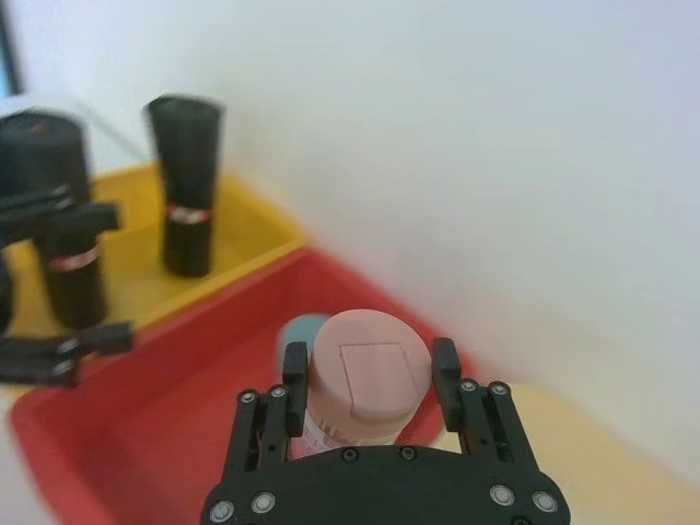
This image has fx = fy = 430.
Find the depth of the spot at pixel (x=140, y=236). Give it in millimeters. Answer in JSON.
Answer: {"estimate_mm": 418}
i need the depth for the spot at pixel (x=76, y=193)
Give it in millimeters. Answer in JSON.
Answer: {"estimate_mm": 254}
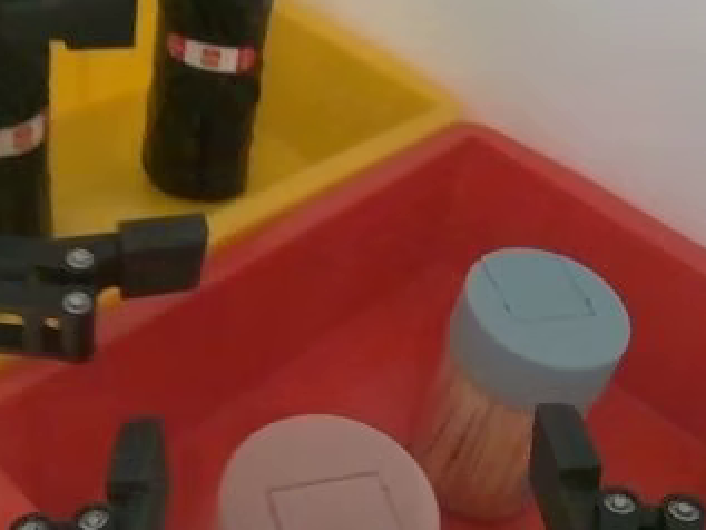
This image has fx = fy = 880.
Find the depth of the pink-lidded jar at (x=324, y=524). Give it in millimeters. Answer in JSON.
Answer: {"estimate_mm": 186}
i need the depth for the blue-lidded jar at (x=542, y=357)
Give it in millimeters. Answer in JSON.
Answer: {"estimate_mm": 238}
